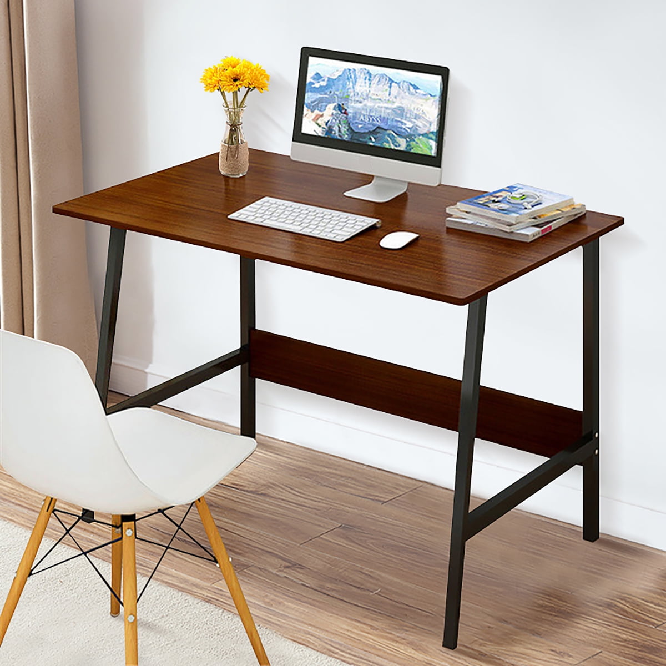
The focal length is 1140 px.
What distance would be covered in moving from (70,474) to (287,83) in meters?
1.42

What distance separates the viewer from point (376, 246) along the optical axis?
221 centimetres

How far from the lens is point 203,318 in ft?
10.4

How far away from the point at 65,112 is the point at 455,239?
133 centimetres

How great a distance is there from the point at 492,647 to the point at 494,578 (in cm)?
26

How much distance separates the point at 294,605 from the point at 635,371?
0.91 m

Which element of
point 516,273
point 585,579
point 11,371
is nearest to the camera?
point 11,371

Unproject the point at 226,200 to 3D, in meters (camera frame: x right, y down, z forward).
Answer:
(-0.23, -0.29, 2.47)

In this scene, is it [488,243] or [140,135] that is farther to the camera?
[140,135]

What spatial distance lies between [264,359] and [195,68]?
0.78 metres

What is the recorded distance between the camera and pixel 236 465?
1924mm

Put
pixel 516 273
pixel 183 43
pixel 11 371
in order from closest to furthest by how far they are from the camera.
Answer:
1. pixel 11 371
2. pixel 516 273
3. pixel 183 43

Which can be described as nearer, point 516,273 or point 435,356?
point 516,273

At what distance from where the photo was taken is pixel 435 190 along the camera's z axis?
256 cm

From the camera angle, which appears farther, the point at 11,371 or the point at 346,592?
the point at 346,592

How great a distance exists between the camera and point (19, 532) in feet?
8.47

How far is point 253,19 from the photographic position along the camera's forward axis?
112 inches

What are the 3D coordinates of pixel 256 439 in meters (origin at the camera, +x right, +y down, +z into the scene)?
(-0.21, 0.29, 3.13)

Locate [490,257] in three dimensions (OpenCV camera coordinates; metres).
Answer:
(0.30, -0.14, 2.15)

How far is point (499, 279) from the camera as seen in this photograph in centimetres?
203

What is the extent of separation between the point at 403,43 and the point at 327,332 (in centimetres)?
75

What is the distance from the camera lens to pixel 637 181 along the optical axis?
241cm

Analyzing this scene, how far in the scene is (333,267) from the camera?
2088 millimetres
